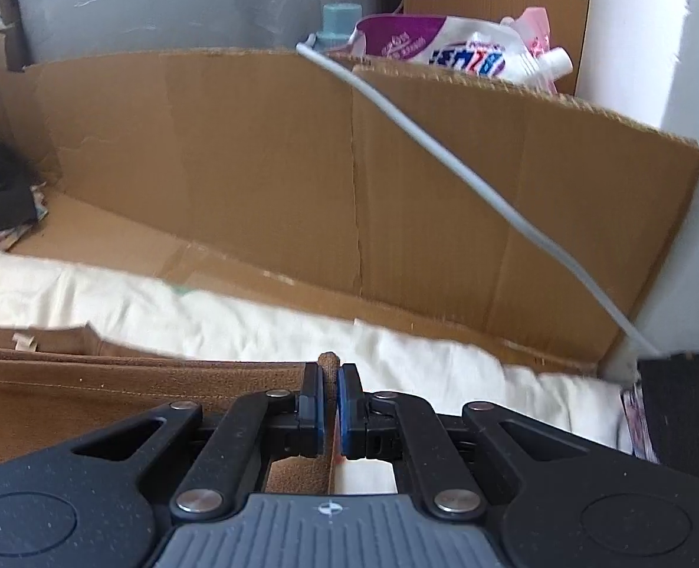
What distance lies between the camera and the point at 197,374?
176 mm

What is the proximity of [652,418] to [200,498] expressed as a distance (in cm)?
24.7

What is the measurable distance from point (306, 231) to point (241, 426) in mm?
322

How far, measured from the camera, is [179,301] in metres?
0.39

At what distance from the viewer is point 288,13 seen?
1.227 feet

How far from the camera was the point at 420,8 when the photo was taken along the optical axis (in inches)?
19.75

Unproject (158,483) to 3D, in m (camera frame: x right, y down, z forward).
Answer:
(-0.031, 0.034, 0.063)

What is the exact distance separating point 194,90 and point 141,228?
226 mm

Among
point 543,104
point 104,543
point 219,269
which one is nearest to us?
point 104,543

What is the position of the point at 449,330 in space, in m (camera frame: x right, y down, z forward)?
(0.087, 0.041, 0.376)

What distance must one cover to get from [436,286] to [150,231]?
357 millimetres

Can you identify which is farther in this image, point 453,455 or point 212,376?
point 212,376

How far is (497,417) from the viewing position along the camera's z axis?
0.09 meters

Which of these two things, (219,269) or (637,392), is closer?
(637,392)

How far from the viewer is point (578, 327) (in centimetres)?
31.5

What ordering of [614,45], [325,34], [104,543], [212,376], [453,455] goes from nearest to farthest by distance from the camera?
1. [104,543]
2. [453,455]
3. [212,376]
4. [614,45]
5. [325,34]

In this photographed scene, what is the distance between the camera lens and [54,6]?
1.278 feet

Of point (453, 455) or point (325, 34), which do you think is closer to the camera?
point (453, 455)

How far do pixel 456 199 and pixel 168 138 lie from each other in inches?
11.78

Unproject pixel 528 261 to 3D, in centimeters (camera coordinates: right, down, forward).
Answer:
(13.0, -1.6, 30.1)

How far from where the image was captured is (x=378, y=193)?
1.079 feet

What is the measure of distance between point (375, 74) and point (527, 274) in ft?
0.59

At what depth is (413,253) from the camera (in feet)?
1.15
